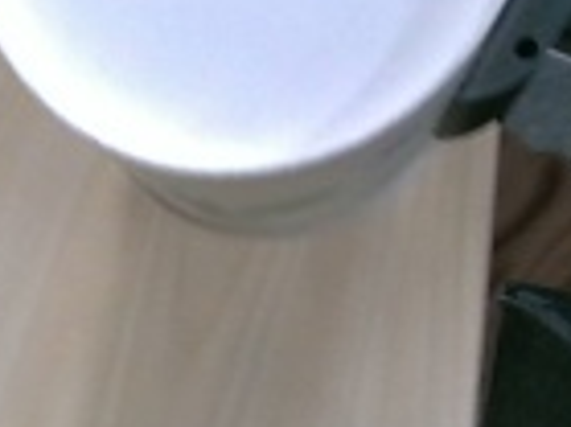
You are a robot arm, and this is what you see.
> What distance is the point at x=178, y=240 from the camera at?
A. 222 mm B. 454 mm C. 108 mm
A
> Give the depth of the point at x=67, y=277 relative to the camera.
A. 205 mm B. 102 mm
A
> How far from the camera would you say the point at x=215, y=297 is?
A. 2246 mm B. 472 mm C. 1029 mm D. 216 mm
D
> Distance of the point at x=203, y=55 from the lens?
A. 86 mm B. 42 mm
A
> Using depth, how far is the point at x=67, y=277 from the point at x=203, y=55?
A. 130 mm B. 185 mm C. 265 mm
A
